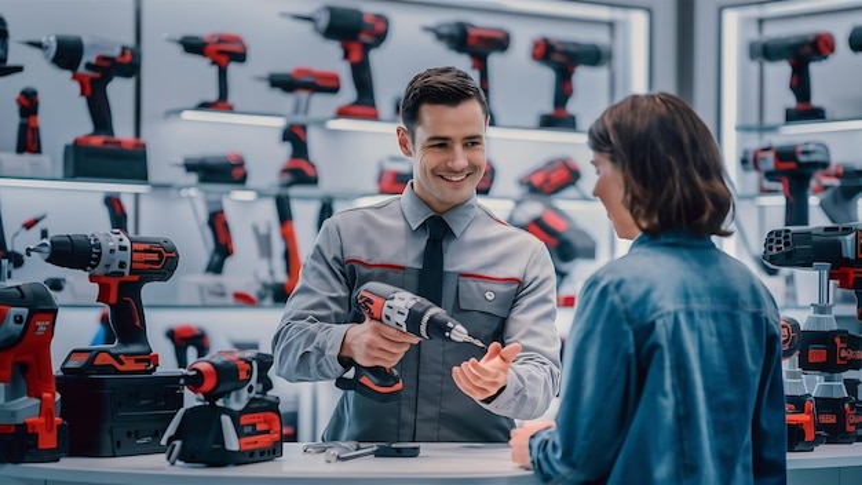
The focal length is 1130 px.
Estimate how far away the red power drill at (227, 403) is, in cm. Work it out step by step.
Opposite edges: (162, 436), (282, 436)
Physical size ≈ 24.6 cm
Size in the image = 282 − 162 = 120 px
Distance = focal length × physical size / size in the image = 1130 × 24.6 / 120 = 231.7 cm
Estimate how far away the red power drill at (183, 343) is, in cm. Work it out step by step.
Opposite edges: (170, 326), (186, 367)
Physical size ≈ 17.2 cm
Size in the image = √((186 − 170)² + (367 − 326)²) = 44 px
Distance = focal length × physical size / size in the image = 1130 × 17.2 / 44 = 441.7 cm
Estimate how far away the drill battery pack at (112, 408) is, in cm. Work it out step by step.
Opposite edges: (61, 409), (183, 405)
Physical size ≈ 27.0 cm
Size in the image = √((183 − 61)² + (409 − 405)²) = 122 px
Distance = focal length × physical size / size in the image = 1130 × 27.0 / 122 = 250.1 cm
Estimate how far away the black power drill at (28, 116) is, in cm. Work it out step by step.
Opposite edges: (29, 87), (28, 153)
Physical size ≈ 24.8 cm
Size in the image = √((29 − 28)² + (153 − 87)²) = 66 px
Distance = focal length × physical size / size in the image = 1130 × 24.8 / 66 = 424.6 cm
